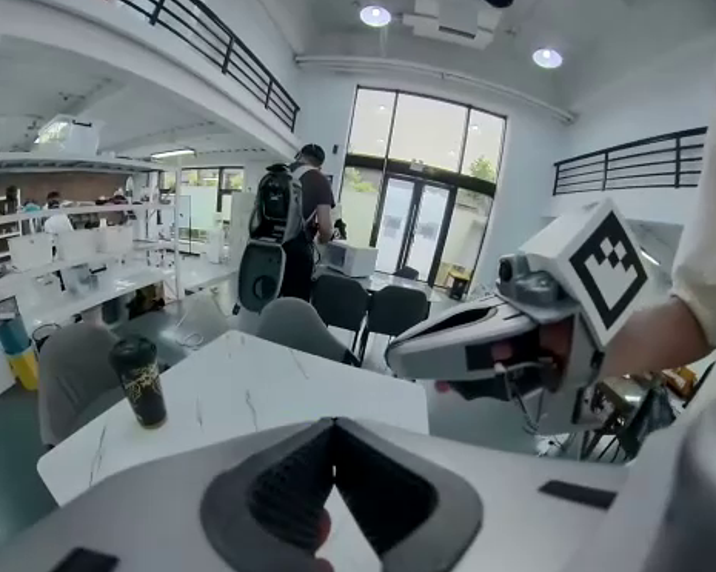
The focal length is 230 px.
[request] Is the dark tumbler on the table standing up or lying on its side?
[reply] The tumbler is standing upright.
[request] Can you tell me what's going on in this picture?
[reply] Hand-held grippers are in front of a white table with a dark tumbler on it, while a person wearing a backpack stands near some chairs in a bright, high-ceilinged room.
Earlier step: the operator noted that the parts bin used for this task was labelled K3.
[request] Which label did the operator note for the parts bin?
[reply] K3
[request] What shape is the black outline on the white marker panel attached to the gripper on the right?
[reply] A square, tilted like a diamond
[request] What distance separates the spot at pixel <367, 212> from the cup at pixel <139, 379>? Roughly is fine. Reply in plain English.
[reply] It's about 562 cm.
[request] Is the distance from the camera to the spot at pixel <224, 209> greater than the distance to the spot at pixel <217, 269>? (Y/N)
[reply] Y
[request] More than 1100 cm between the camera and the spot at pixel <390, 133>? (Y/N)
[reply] N
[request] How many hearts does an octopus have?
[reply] Three hearts
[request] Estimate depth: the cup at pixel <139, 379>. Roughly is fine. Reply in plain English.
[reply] Roughly 28 cm.
